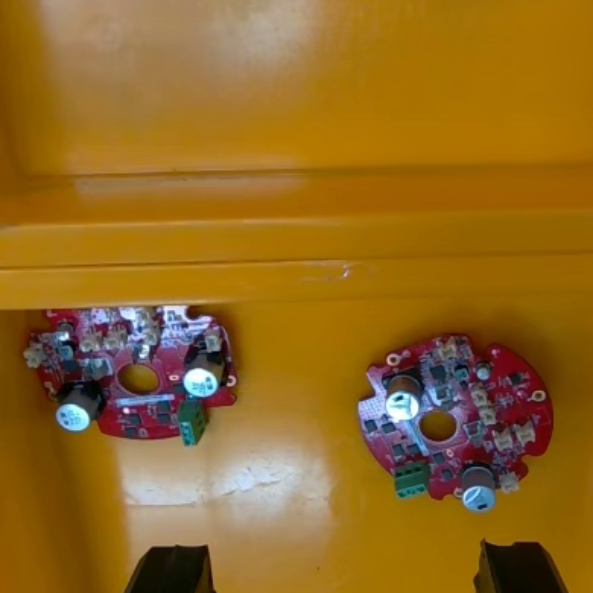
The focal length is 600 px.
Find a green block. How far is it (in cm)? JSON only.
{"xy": [409, 481], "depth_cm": 29.4}
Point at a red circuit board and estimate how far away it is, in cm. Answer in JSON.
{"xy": [508, 415], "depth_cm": 28.1}
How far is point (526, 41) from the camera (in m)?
0.239
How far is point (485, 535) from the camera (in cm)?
32.2
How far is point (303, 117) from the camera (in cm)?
24.8
